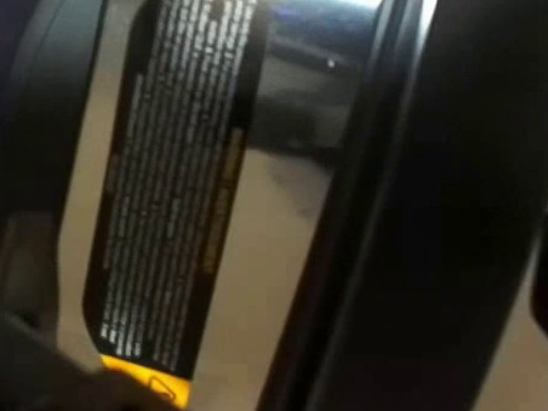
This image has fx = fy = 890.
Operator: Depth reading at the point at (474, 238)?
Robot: 0.192 m
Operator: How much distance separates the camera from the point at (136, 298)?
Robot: 0.252 m
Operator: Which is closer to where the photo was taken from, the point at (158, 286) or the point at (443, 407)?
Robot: the point at (443, 407)
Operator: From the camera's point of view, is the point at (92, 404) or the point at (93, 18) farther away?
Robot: the point at (93, 18)
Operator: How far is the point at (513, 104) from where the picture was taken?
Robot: 0.187 m
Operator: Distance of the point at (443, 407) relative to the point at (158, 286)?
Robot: 0.086 m
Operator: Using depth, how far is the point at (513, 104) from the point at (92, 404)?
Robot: 0.122 m
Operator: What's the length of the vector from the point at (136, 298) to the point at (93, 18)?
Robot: 0.080 m
